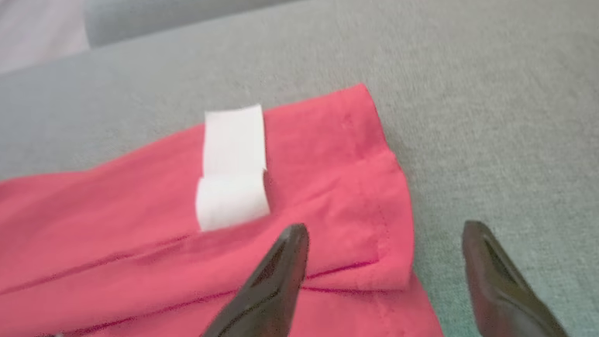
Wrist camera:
Which of pixel [297, 5] and pixel [488, 264] is at the front, depth-wise? Pixel [488, 264]
i need the depth for pixel [582, 208]
Measure in centimeters. 13.7 centimeters
What's farther from the viewpoint: pixel [490, 139] or pixel [131, 46]? Pixel [131, 46]
In this picture, how far from the camera is pixel [562, 261] (centimeters)? 12.6 centimeters
Tell me the distance between pixel [562, 261] and pixel [488, 264]. Measure in centimeters. 7.3 centimeters
What's the distance to pixel [580, 166] from the camera position (centimeters)? 14.8 centimeters
